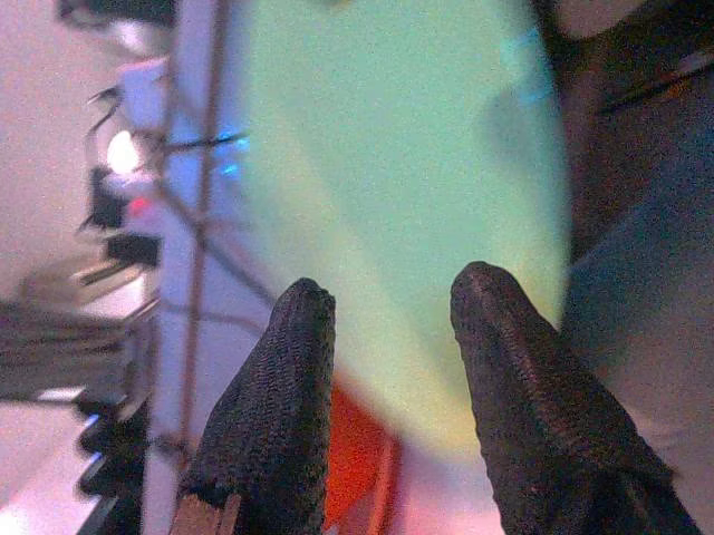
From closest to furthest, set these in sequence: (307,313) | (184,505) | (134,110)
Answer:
(184,505), (307,313), (134,110)

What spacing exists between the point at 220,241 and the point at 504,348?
464mm

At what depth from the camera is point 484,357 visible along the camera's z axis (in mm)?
81

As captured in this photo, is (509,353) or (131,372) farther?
(131,372)

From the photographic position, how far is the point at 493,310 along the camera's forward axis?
78 mm

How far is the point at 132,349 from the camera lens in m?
0.474

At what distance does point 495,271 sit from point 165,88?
44.3 cm

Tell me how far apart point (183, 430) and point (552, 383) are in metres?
0.577

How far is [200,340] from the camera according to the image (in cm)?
52.5

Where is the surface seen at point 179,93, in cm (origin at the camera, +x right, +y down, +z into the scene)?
(-18.3, -18.0, 44.7)

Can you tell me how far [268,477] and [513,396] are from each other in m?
0.038

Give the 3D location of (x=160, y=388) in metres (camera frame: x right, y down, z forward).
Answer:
(-0.238, 0.137, 0.528)

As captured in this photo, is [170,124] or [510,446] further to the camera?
[170,124]

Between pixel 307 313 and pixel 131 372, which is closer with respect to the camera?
pixel 307 313

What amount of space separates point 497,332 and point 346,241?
0.149m

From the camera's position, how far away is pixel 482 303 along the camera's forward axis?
8.3cm

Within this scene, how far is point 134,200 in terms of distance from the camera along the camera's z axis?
49.9cm

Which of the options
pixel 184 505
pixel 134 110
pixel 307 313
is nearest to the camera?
pixel 184 505

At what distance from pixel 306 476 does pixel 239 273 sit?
1.520 feet

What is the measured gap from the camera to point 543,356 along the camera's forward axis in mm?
68

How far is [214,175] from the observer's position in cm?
48.1

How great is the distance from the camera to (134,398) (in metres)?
0.500

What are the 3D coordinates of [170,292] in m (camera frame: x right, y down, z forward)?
(-0.212, 0.023, 0.496)
